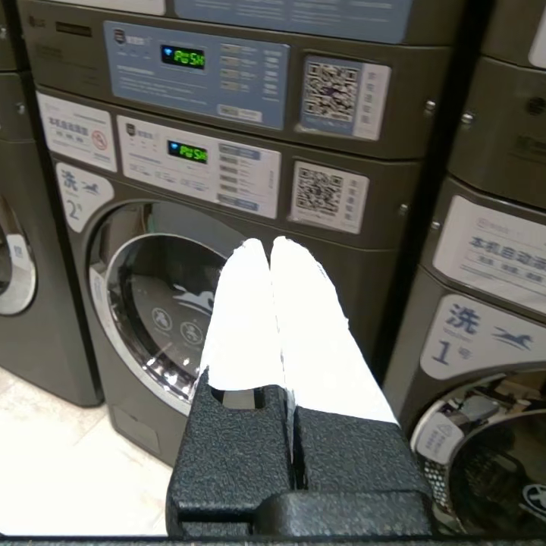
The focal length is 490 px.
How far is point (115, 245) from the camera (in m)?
0.968
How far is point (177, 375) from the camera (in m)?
1.103
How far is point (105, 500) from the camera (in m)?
1.282
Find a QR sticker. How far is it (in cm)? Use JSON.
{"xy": [332, 80], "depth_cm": 57.9}
